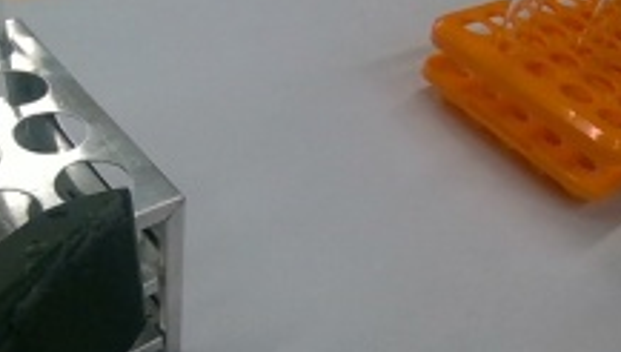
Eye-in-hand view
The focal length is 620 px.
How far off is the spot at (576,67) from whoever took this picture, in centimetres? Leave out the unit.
32.0

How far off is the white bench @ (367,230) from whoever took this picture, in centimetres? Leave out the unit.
27.3

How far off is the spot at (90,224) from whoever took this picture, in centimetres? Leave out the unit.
8.1

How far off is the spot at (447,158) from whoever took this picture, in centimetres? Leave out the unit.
32.0

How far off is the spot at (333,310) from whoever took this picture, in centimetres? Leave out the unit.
23.8

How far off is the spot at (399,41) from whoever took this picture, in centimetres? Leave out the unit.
40.2

